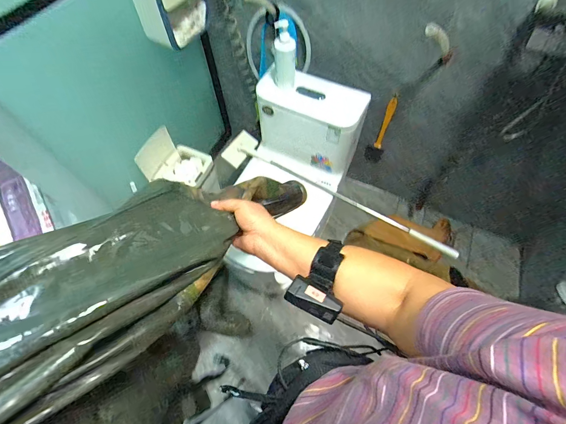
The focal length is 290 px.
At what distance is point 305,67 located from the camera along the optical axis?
1210 millimetres

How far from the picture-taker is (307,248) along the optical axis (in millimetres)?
408

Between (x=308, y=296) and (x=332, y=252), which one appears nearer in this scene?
(x=308, y=296)

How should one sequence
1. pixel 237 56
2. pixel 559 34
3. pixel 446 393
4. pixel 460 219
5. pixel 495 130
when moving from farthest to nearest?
pixel 460 219 > pixel 237 56 > pixel 495 130 > pixel 559 34 > pixel 446 393

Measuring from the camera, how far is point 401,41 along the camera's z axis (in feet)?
3.36

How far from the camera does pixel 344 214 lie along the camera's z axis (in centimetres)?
172.4

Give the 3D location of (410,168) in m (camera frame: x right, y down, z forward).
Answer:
(0.667, -0.226, 1.506)

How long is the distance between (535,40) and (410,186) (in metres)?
0.92

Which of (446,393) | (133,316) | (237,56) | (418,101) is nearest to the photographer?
(446,393)

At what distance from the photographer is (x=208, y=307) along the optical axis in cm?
134.5

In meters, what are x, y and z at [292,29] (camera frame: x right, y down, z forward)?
(0.037, -0.697, 1.112)

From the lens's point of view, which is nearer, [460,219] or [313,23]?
[313,23]

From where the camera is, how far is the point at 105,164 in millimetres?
1129

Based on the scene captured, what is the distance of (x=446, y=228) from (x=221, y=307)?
1216mm

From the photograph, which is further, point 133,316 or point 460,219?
point 460,219

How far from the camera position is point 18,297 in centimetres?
32.6

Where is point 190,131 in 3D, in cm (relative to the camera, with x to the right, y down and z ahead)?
(-48.3, -42.5, 155.8)

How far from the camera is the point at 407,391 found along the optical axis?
8.42 inches

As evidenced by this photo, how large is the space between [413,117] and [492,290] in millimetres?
1006

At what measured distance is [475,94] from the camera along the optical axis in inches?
40.53

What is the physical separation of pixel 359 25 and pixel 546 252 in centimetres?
120.8

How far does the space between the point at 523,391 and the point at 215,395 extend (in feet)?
4.30

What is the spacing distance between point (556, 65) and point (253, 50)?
1.01 m
